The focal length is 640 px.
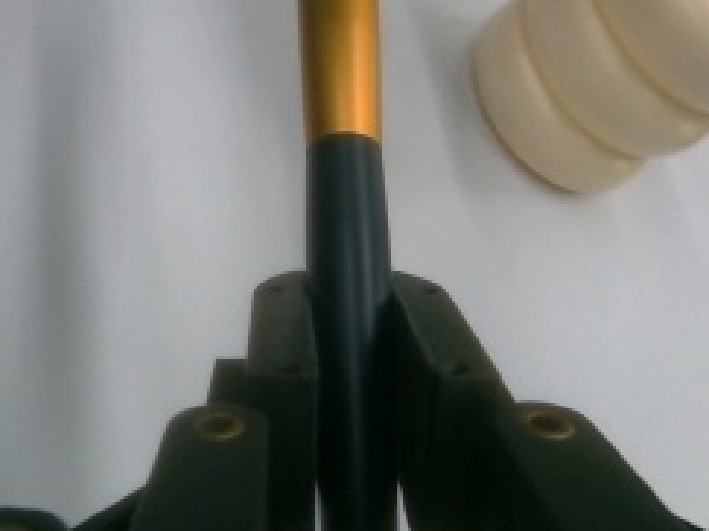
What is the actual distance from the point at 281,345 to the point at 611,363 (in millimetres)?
244

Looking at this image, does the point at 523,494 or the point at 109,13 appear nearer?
the point at 523,494

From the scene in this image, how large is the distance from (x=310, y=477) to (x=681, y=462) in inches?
10.56

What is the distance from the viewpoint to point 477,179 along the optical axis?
287mm

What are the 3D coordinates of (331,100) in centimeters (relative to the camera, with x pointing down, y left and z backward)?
(-2.6, 0.4, -9.9)

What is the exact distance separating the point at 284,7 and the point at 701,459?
0.270 m

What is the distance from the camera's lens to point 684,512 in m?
0.278

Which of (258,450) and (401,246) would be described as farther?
(401,246)

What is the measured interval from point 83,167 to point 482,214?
0.547 ft

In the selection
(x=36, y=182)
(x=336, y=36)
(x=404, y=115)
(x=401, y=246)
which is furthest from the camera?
(x=404, y=115)

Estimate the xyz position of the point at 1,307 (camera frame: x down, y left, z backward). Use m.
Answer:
(0.011, 0.090, -0.153)

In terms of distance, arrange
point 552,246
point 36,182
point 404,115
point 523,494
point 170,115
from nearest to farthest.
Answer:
point 523,494
point 36,182
point 170,115
point 404,115
point 552,246

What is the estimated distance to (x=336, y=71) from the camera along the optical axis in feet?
0.326

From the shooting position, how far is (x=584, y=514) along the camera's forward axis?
0.056m

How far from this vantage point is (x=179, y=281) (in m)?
0.185

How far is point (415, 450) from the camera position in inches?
3.19

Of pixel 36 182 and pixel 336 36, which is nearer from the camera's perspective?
pixel 336 36

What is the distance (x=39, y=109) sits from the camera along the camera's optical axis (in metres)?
0.180

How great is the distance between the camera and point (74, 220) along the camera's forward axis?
0.174m

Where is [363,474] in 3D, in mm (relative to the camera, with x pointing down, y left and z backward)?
(29, -1, -86)

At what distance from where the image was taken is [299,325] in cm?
8.6

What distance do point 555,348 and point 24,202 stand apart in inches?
8.26

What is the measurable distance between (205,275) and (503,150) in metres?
0.172
